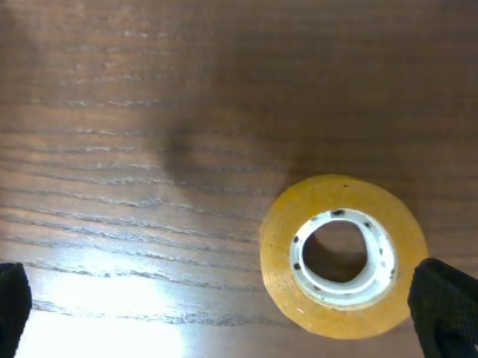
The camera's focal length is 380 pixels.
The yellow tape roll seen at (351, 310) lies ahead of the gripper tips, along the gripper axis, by 25 mm.
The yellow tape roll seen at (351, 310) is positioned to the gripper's right.
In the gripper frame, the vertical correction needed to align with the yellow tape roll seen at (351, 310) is 33 mm down.
